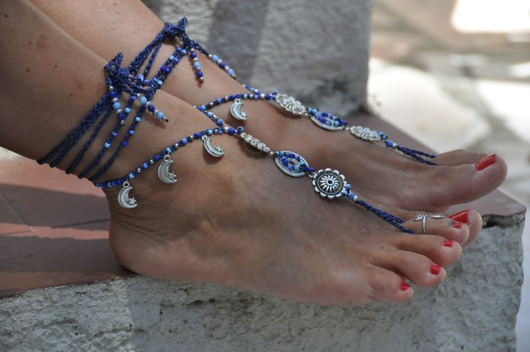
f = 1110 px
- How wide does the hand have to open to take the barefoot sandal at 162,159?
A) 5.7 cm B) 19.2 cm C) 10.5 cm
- C
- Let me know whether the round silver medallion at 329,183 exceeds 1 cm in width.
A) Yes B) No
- A
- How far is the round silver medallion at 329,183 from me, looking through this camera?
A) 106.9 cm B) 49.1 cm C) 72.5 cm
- C
